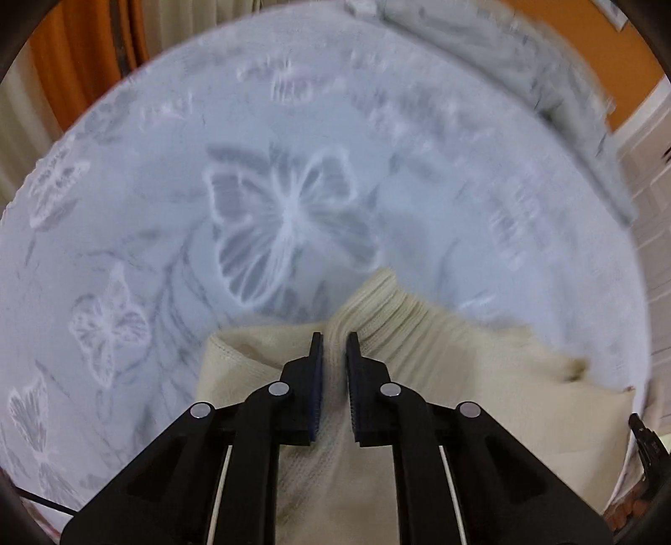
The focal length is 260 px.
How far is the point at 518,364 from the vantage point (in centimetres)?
16.3

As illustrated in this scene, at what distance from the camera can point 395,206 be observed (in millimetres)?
194

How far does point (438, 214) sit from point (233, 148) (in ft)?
0.587

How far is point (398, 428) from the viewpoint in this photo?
0.205ft

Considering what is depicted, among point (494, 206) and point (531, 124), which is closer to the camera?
point (494, 206)

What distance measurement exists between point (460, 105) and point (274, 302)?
42.1 cm

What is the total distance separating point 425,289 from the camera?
0.174 meters

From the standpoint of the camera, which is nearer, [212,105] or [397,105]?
[212,105]

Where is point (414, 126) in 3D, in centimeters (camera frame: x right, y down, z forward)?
(9.1, -16.8, 25.1)

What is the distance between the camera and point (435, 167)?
23.0 centimetres

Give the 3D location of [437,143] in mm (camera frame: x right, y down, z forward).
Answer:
(116, -148, 249)

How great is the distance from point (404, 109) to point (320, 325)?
275 millimetres

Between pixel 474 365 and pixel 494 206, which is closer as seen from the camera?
pixel 474 365

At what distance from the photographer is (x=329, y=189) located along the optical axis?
0.184 m

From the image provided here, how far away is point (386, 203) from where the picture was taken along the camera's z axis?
193 mm

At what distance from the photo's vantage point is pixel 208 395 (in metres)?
0.113

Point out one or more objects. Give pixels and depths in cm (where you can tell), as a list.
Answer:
- pale blue bedspread [293,167]: 18.4 cm
- cream knitted sweater [440,348]: 15.2 cm
- grey duvet [524,71]

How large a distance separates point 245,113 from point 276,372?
0.715ft
